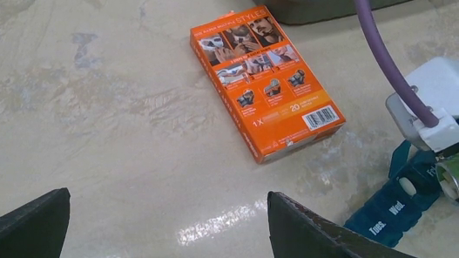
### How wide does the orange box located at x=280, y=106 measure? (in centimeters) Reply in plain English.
I'd estimate 10.2 centimeters.

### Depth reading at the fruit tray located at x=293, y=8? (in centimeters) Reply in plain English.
Approximately 38.6 centimeters.

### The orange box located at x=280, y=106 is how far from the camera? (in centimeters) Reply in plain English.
The depth is 35.1 centimeters.

